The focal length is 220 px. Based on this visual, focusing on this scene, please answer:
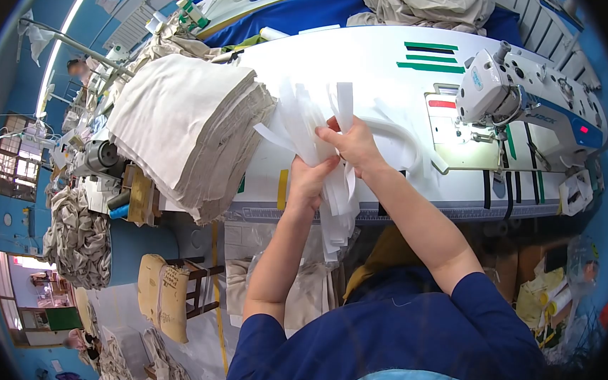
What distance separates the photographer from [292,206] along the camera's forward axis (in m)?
0.353

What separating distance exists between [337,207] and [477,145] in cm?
34.0

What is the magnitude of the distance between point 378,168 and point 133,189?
2.129 feet

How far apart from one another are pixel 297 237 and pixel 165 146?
0.961 feet

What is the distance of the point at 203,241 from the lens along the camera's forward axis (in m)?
1.316

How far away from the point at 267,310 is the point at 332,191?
0.778 feet

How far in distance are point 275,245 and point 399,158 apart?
28.6 cm

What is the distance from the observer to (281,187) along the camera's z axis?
1.506 feet

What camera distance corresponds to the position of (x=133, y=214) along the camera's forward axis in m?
0.515

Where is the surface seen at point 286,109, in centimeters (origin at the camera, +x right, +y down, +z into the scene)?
(-2.8, -13.1, 33.6)

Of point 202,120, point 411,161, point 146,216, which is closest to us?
point 202,120

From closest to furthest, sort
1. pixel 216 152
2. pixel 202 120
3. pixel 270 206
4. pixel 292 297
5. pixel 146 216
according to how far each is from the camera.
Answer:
pixel 202 120 → pixel 216 152 → pixel 270 206 → pixel 146 216 → pixel 292 297

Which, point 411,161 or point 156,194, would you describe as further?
point 156,194

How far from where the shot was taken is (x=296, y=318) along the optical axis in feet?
2.198

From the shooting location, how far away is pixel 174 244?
132.0cm

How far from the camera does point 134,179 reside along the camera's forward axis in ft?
1.671

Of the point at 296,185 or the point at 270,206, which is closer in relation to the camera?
the point at 296,185

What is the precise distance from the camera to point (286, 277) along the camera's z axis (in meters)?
0.364

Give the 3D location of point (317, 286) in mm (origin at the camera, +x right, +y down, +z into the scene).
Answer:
(45, 318, 674)

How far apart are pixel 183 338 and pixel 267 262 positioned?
35.61 inches

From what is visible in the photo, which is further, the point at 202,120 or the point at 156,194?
the point at 156,194

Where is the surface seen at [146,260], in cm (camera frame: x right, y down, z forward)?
(-76.2, 33.7, 81.4)

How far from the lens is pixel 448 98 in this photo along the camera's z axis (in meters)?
0.386
